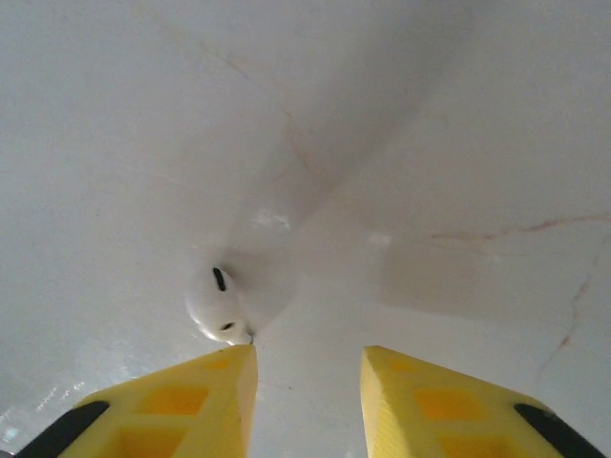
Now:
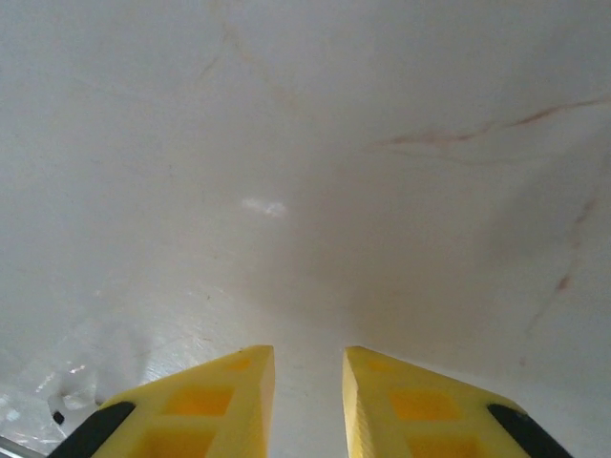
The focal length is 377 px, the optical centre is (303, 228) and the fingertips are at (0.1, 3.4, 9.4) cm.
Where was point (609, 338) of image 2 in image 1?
[603, 382]
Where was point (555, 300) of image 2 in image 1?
[558, 353]
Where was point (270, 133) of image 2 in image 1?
[329, 227]
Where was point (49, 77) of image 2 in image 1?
[132, 173]
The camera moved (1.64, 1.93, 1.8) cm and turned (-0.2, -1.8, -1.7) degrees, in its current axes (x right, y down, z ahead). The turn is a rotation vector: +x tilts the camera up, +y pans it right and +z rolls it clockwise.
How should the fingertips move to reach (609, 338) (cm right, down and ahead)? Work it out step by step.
Same point in image 1: (603, 382)
Lens distortion: small
Corrected for the turn = (603, 382) rotated by (0.2, 1.8, 1.7) degrees = (618, 394)
Disparity in y = 394 - 338 = 56 px
Pixels from centre = 394 - 228 = 166 px
Depth = (focal length · move down - pixels from centre · move ahead) / disparity = (377 · 1.93 - 166 · 1.8) / 56 = (727.61 - 298.8) / 56 = 428.81 / 56 = 7.7 cm
Right of the camera = (x - centre x) · depth / focal length = (609 - 303) · 7.7 / 377 = 6.2 cm
Down from the camera = (y - centre y) · depth / focal length = (338 - 228) · 7.7 / 377 = 2.2 cm
From the fingertips = (right, down, depth) - fingertips = (6.2, 2.2, 7.7) - (0.1, 3.4, 9.4) = (6.1, -1.2, -1.7) cm
Between the fingers? no
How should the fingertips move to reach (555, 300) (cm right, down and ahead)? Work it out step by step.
Same point in image 1: (558, 353)
Lens distortion: small
Corrected for the turn = (558, 353) rotated by (0.2, 1.8, 1.7) degrees = (571, 362)
Disparity in y = 362 - 300 = 62 px
Pixels from centre = 362 - 228 = 134 px
Depth = (focal length · move down - pixels from centre · move ahead) / disparity = (377 · 1.93 - 134 · 1.8) / 62 = (727.61 - 241.2) / 62 = 486.41 / 62 = 7.8 cm
Right of the camera = (x - centre x) · depth / focal length = (555 - 303) · 7.8 / 377 = 5.2 cm
Down from the camera = (y - centre y) · depth / focal length = (300 - 228) · 7.8 / 377 = 1.5 cm
From the fingertips = (right, down, depth) - fingertips = (5.2, 1.5, 7.8) - (0.1, 3.4, 9.4) = (5.1, -1.9, -1.6) cm
Between the fingers? no
